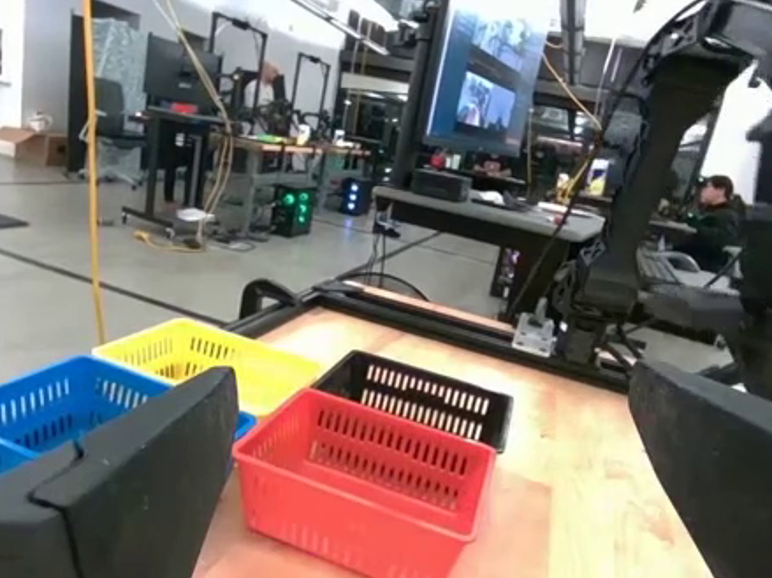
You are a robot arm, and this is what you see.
Is the yellow tray near <171, 350> beyond where the jaws end up after a 7.1 inches advance along their pointing direction? (yes/no)
Yes
left or right for the yellow tray near <171, 350>
Left
